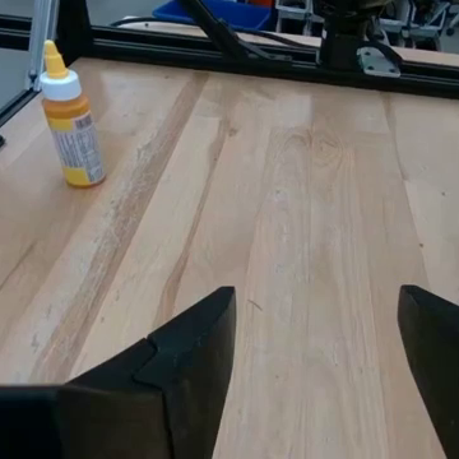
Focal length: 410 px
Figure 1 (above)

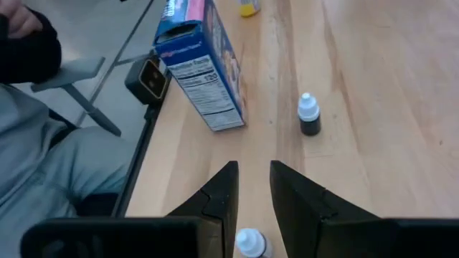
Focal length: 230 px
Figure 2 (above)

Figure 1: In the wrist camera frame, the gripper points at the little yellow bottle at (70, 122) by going up.
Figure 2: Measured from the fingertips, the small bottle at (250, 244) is 70mm away.
